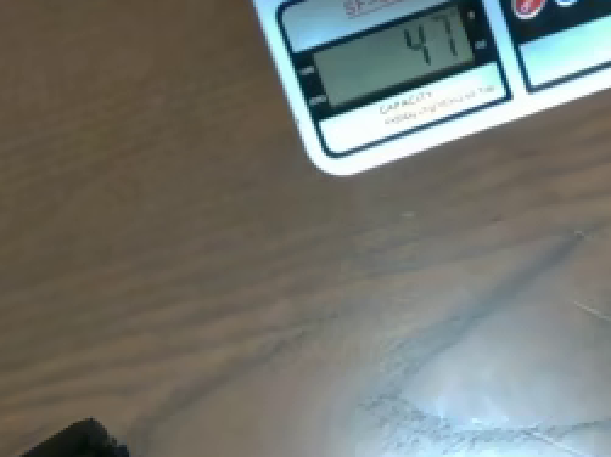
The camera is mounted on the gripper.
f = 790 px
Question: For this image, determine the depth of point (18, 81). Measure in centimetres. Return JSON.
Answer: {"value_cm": 30.5}

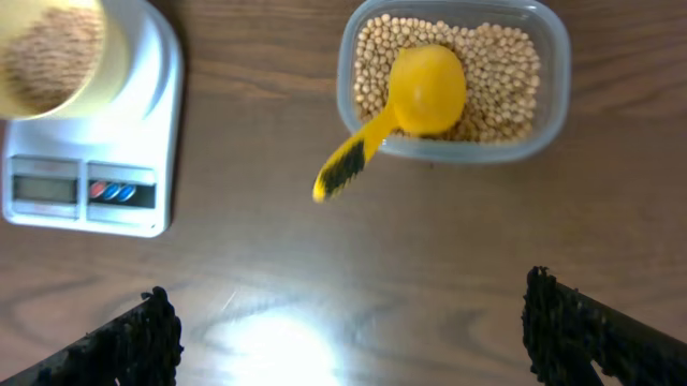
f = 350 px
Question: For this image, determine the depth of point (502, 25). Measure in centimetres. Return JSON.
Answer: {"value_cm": 26.1}

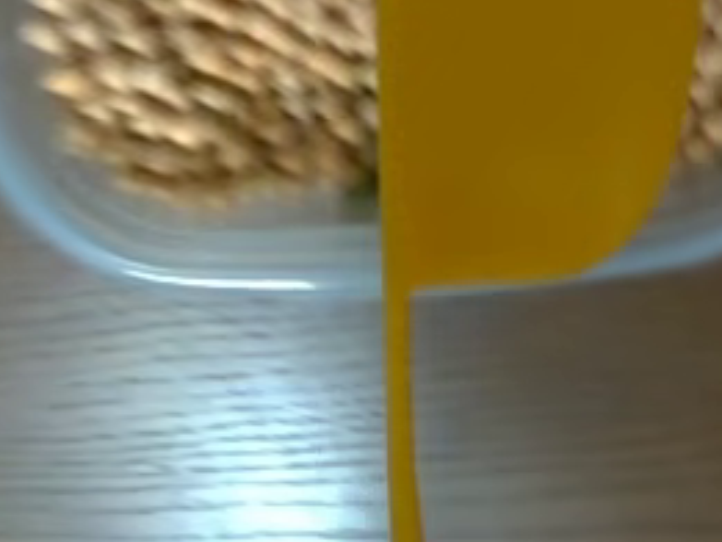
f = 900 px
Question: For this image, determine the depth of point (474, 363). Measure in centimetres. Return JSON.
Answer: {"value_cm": 24.9}

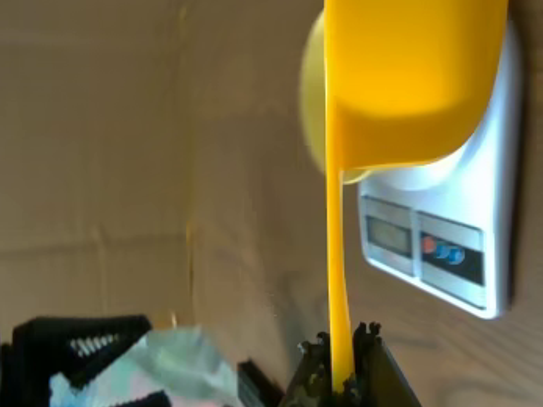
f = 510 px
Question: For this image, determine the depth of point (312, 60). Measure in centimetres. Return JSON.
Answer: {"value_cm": 36.8}

